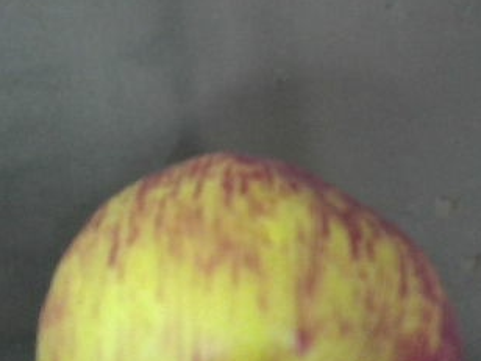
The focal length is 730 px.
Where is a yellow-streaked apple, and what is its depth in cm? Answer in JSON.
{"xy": [241, 325], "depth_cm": 9.6}
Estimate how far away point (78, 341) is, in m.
0.103
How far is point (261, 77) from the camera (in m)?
0.152
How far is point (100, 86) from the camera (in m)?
0.153
